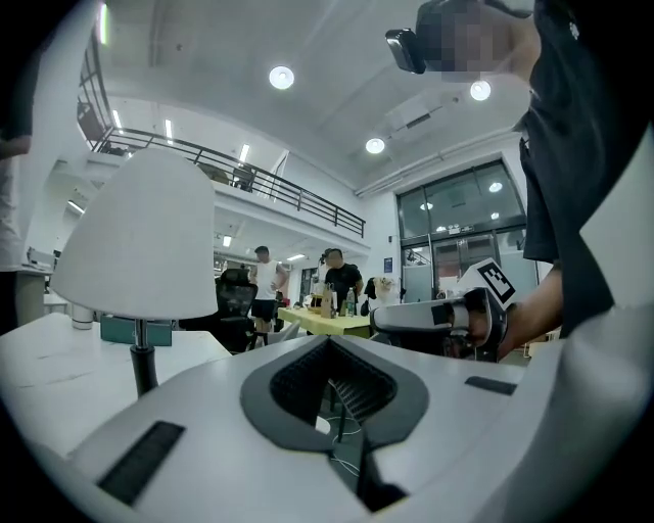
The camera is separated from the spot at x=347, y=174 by 188.4 inches.
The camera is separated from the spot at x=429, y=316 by 5.0 inches.
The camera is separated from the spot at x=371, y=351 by 3.1 inches.
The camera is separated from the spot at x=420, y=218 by 160.6 inches.
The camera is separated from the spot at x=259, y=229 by 135.5 inches.
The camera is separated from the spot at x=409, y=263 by 164.7 inches.
